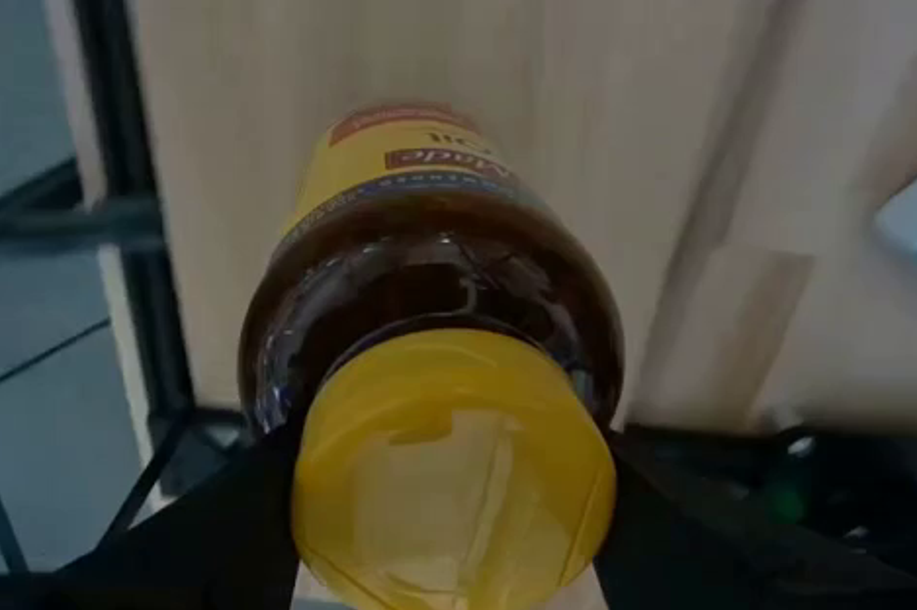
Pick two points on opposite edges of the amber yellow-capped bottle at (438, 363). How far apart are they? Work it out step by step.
Physical size ≈ 7.2 cm
Endpoints: (239, 363), (620, 363)
Size in the image = 620 − 239 = 381 px
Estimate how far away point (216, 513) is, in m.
0.072
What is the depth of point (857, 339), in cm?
29.2
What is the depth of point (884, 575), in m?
0.061
